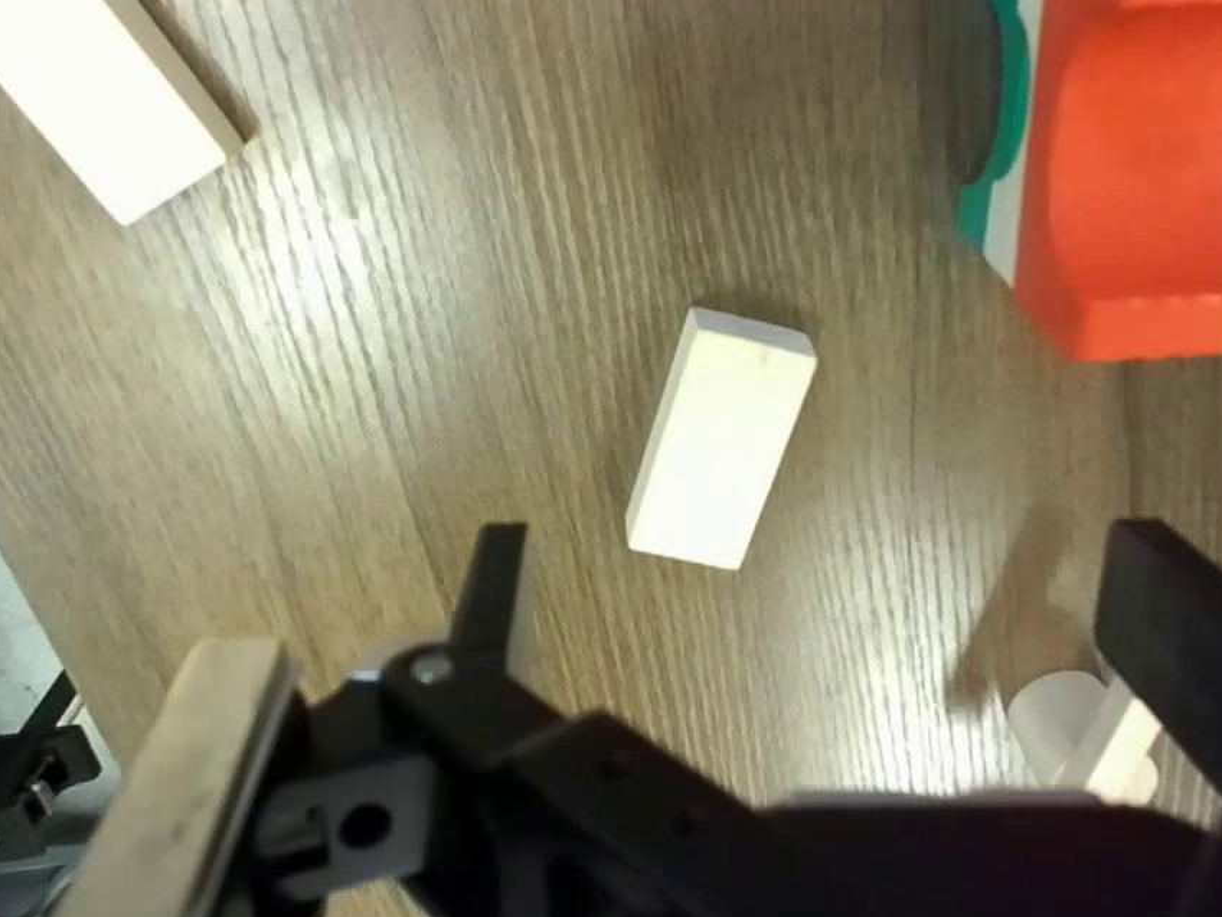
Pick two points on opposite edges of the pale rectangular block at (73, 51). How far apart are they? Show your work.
True size ~ 3.1 cm
Edges: (13, 100), (137, 1)
Size in pixels = sqrt((137 - 13)**2 + (100 - 1)**2) = 159 px
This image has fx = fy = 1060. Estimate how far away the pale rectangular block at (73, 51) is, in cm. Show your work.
Distance = focal length * true size / size in pixels = 1060 * 3.1 / 159 = 20.7 cm
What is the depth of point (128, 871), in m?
0.082
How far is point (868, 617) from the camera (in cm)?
28.9
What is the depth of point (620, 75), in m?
0.221
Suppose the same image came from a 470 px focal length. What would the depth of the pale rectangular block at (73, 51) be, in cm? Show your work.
Distance = focal length * true size / size in pixels = 470 * 3.1 / 159 = 9.2 cm
